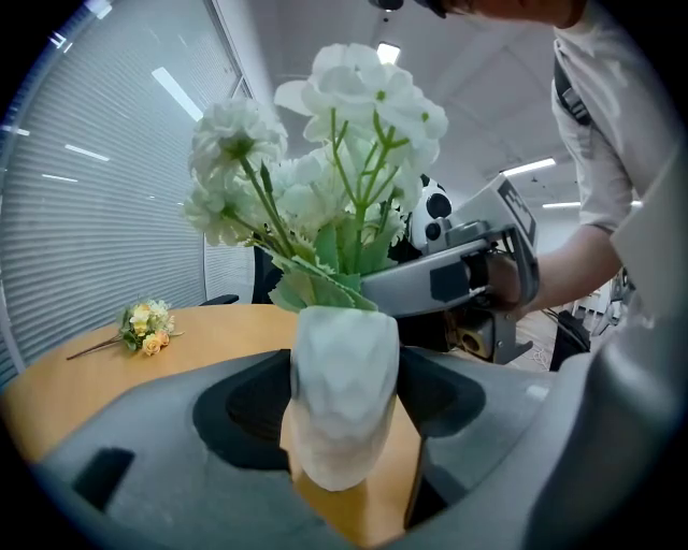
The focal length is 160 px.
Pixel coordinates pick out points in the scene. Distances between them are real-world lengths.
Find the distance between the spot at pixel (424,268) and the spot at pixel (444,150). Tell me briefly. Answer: It's about 443.7 cm.
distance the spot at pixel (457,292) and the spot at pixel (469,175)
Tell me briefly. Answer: My estimate is 430.5 cm.
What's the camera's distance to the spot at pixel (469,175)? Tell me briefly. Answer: 271.2 cm from the camera.
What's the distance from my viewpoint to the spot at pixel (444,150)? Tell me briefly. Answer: I'd estimate 279.4 cm.
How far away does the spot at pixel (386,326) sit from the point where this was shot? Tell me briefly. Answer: Roughly 7.0 cm from the viewpoint.
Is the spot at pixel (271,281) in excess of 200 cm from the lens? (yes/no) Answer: No.
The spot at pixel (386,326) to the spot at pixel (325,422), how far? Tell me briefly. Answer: I'd say 5.9 cm.
